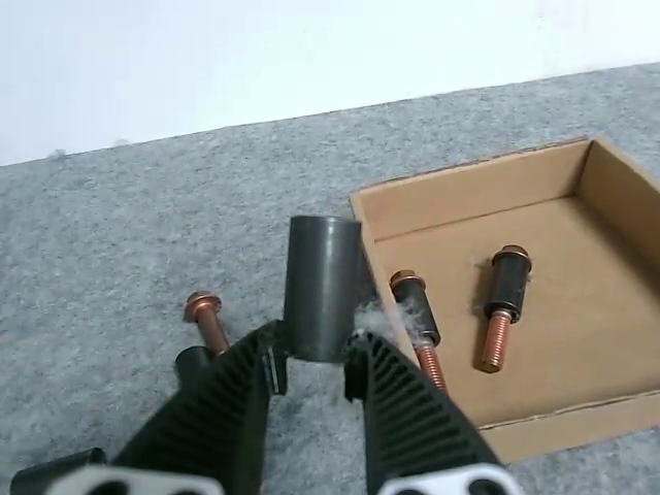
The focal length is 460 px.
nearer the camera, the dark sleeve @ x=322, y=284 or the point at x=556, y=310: the dark sleeve @ x=322, y=284
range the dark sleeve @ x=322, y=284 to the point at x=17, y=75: 41.6cm
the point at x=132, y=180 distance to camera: 39.5cm
